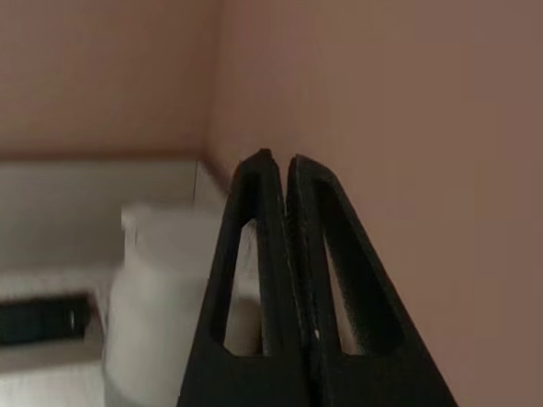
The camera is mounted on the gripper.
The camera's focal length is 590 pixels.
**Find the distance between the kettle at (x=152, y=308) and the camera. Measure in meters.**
0.476 meters from the camera.

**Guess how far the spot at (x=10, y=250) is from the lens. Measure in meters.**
Estimated at 0.699 meters.

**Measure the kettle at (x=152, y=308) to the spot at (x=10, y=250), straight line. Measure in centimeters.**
It comes to 31.4 centimeters.

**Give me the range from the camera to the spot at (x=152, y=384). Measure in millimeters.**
Somewhere near 500 millimeters.

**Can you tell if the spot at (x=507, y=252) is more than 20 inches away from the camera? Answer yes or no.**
No.

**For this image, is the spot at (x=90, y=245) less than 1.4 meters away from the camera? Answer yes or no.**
Yes.

